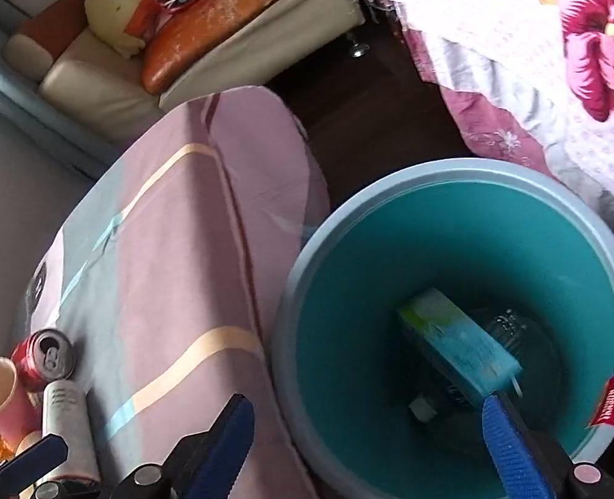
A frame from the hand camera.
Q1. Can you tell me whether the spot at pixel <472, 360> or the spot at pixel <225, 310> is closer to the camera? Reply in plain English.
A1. The spot at pixel <225, 310>.

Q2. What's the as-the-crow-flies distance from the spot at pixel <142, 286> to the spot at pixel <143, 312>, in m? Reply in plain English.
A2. Around 0.024 m.

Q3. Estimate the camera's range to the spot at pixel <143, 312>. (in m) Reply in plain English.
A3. The depth is 0.270 m.

